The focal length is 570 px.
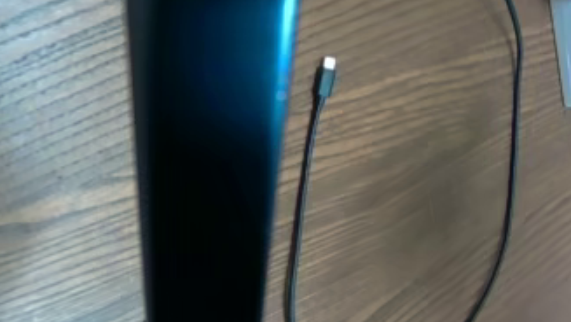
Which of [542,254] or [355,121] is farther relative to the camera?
[542,254]

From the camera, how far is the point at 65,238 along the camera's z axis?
310 millimetres

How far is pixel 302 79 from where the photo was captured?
394mm

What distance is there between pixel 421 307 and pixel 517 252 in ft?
0.41

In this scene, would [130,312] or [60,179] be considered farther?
[130,312]

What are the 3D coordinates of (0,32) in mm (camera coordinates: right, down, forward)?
(-150, -68, 279)

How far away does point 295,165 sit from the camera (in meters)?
0.40

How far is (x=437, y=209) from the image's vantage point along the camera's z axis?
0.48 m

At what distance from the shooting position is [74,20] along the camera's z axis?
30.1 cm

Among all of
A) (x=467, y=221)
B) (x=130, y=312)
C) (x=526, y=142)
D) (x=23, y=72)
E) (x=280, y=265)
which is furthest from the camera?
(x=526, y=142)

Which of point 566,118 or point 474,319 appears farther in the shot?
point 566,118

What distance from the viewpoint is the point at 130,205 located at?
33.1 centimetres

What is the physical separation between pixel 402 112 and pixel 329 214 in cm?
10.0

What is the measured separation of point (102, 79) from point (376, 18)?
0.21m

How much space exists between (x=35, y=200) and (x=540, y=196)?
1.498 ft

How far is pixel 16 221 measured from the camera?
0.29 metres

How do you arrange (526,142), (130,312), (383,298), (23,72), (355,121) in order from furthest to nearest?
(526,142), (383,298), (355,121), (130,312), (23,72)

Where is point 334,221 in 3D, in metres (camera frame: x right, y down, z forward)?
(0.034, 0.043, 0.423)

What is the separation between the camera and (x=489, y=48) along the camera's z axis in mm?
503

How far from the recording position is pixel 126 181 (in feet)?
1.07

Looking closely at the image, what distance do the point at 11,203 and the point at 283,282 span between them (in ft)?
0.63

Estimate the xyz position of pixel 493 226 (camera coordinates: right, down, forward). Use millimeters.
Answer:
(179, 57, 528)

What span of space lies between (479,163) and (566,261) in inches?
6.72
